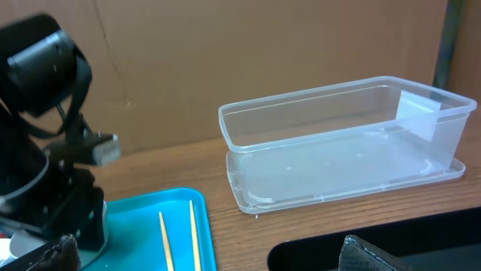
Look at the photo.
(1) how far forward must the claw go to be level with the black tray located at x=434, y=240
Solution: 0.142m
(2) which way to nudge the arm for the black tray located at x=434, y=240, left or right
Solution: right
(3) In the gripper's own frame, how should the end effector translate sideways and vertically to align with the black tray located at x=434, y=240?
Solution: 0.228m right, 0.127m down
